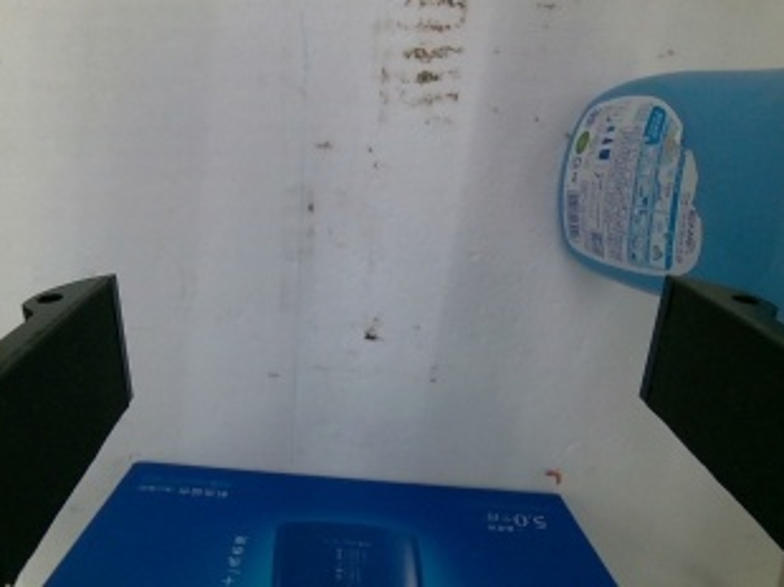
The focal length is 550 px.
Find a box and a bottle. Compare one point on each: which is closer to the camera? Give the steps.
Box: pixel (345, 537), depth ≈ 26.1 cm
Bottle: pixel (737, 196), depth ≈ 15.6 cm
Depths: 15.6 < 26.1
Closer: bottle
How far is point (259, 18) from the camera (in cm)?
26.6
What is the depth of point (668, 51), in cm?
26.9
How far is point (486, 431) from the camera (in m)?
0.310
